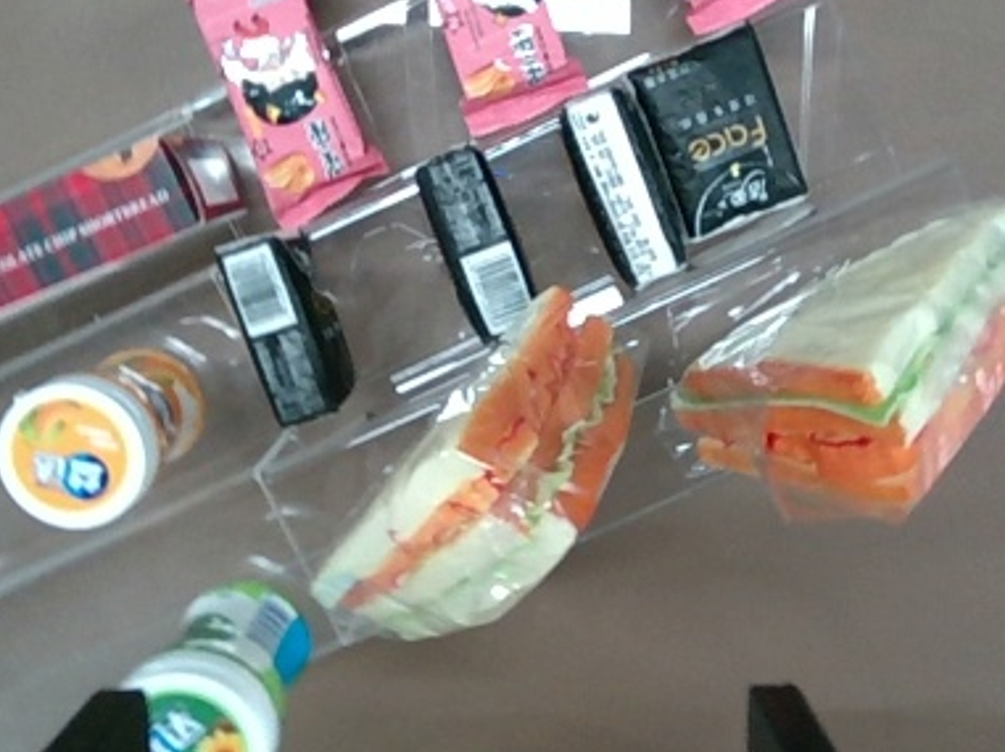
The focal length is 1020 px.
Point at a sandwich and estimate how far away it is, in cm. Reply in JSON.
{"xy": [486, 505], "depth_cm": 29.1}
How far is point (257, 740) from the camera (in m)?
0.324
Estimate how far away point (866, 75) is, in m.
0.518
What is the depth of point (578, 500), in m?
0.297
